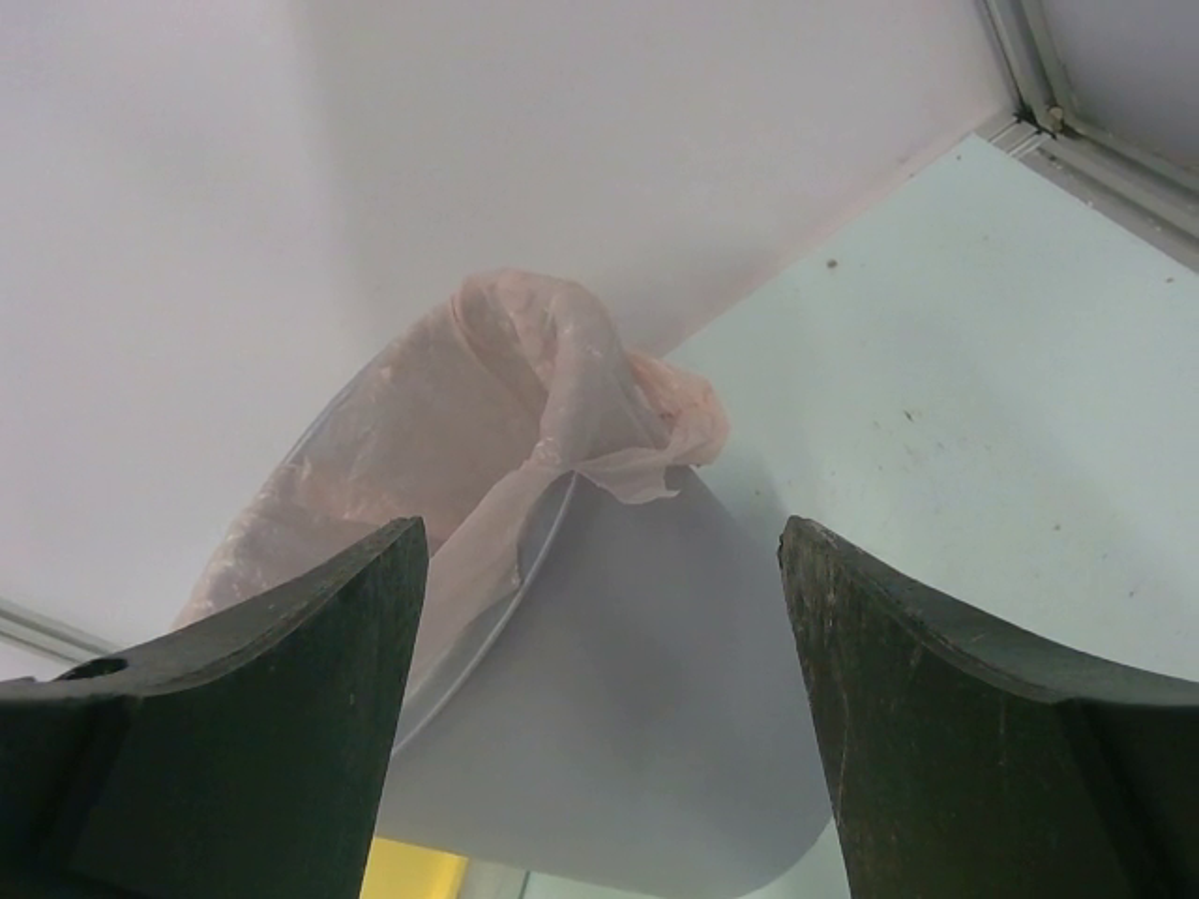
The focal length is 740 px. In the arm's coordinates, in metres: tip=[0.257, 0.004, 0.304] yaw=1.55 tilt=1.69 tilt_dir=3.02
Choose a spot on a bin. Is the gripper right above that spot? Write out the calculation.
Bin: pixel (619, 675)
Going straight down, the gripper lands at: (1051, 893)
Offset right in the picture ≈ -0.070 m
Offset up in the picture ≈ 0.039 m
Picture right, in the arm's axes = (cos(yaw), sin(yaw)) = (cos(1.55), sin(1.55)) = (0.021, 1.000)
Picture up, in the arm's axes = (-sin(yaw), cos(yaw)) = (-1.000, 0.021)
Move = offset right · picture right + offset up · picture up = -0.070 · (0.021, 1.000) + 0.039 · (-1.000, 0.021) = (-0.040, -0.069) m
Goal = tip + move = (0.257, 0.004) + (-0.040, -0.069) = (0.217, -0.065) m
Length of the move = √((-0.040)² + (-0.069)²) = 0.080 m
Lined up (within 0.02 m)? 0.080 ≥ 0.02, so no
